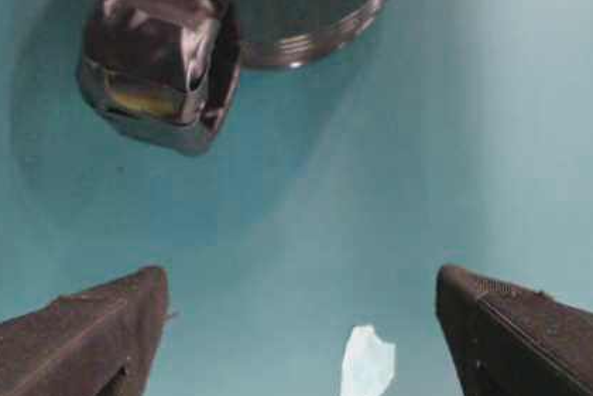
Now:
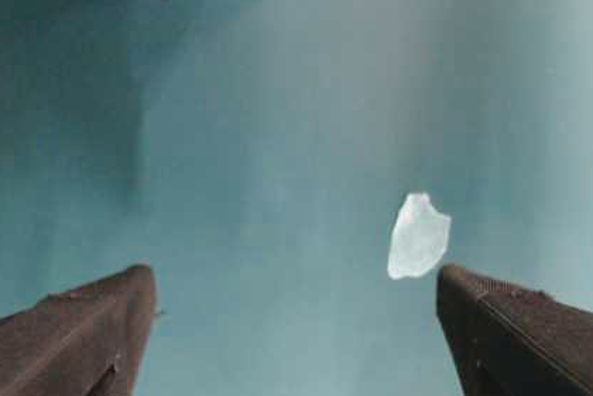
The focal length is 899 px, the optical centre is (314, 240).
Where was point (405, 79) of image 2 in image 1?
[343, 221]
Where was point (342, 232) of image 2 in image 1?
[297, 366]
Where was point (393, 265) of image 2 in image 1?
[346, 392]
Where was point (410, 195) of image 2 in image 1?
[356, 327]
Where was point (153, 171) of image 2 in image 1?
hidden
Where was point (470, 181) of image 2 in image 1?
[411, 309]
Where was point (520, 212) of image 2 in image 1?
hidden
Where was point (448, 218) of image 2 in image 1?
[393, 344]
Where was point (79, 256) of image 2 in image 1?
out of view
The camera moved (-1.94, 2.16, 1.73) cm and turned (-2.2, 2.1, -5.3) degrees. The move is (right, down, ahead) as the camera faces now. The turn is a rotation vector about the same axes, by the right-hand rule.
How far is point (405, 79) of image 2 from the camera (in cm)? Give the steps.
Match in image 1: (343, 221)
Lens distortion: small
With the camera's turn undone = (343, 221) rotated by (2.2, -2.1, 5.3) degrees = (313, 188)
Shift in y = 188 - 79 = 109 px
Pixels from centre = 188 - 240 = -52 px
Depth = (focal length × move down - pixels from centre × move ahead) / shift = (899 × 2.16 - (-52) × 1.73) / 109 = (1941.84 - (-89.96)) / 109 = 2031.8 / 109 = 18.6 cm
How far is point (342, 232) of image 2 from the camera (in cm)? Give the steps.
Match in image 1: (297, 366)
Lens distortion: small
With the camera's turn undone = (297, 366) rotated by (2.2, -2.1, 5.3) degrees = (254, 328)
Shift in y = 328 - 232 = 96 px
Pixels from centre = 328 - 240 = 88 px
Depth = (focal length × move down - pixels from centre × move ahead) / shift = (899 × 2.16 - 88 × 1.73) / 96 = (1941.84 - 152.24) / 96 = 1789.6 / 96 = 18.6 cm
